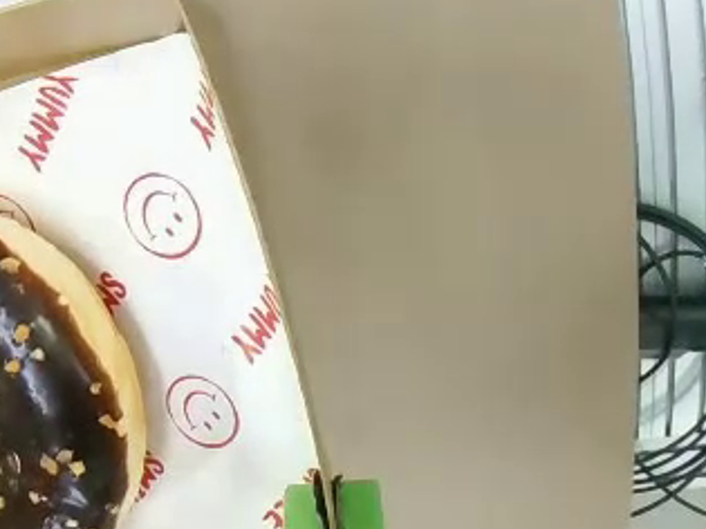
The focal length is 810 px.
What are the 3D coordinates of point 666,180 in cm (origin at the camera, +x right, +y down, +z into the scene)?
(23.9, -6.4, 58.5)

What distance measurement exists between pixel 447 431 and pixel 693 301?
231mm

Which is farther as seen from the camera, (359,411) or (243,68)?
(359,411)

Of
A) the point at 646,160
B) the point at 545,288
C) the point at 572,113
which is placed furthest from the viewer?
the point at 646,160

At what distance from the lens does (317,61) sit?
43.8 centimetres

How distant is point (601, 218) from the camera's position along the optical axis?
45.5cm

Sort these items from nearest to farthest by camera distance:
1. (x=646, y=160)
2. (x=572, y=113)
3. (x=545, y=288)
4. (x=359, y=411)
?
(x=572, y=113) < (x=545, y=288) < (x=359, y=411) < (x=646, y=160)

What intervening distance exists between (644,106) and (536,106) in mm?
177

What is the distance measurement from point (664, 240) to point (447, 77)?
254 mm

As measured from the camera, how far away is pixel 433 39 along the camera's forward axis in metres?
0.429

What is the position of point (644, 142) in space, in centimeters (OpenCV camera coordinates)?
(21.8, -9.1, 57.7)

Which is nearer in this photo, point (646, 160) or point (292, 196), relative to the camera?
point (292, 196)

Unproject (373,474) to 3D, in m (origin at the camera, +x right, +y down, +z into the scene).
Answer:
(0.015, 0.139, 0.529)

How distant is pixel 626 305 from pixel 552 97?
0.437ft

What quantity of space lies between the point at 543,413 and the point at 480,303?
87 mm

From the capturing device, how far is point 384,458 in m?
0.524

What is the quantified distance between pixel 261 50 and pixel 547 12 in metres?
0.159

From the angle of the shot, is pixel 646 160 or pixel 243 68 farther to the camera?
pixel 646 160

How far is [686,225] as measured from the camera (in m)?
0.580

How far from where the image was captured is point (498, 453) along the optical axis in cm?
51.4

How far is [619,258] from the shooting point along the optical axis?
46.2 centimetres

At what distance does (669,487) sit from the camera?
2.088 ft

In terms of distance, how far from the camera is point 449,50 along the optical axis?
16.92 inches
